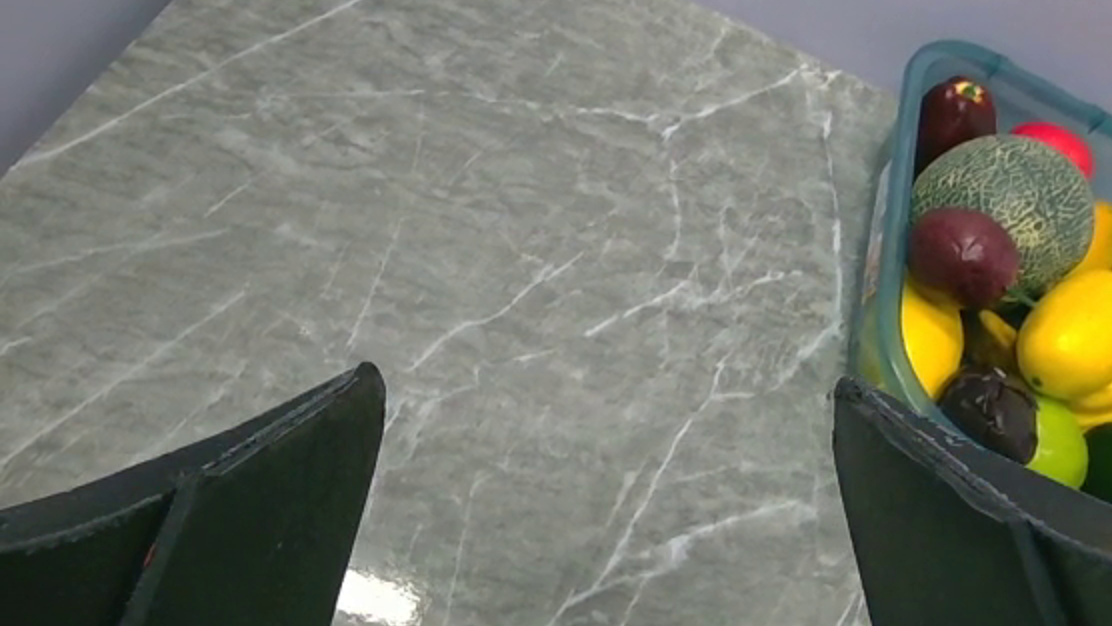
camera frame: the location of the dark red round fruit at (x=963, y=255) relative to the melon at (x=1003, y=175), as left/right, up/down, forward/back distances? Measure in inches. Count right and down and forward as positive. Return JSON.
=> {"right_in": -1.7, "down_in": 2.0, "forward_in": -1.6}
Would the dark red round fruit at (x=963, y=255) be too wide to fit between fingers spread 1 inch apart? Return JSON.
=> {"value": true}
